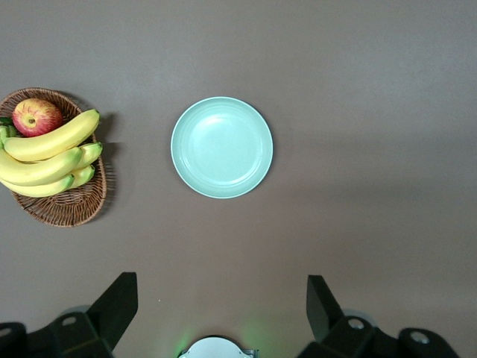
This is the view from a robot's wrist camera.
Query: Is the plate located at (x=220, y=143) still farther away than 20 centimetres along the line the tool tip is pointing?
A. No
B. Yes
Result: B
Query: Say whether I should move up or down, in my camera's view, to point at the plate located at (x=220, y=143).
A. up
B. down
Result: A
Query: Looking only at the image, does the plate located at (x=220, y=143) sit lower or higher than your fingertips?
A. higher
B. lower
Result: A
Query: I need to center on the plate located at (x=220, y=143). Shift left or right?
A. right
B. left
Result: B
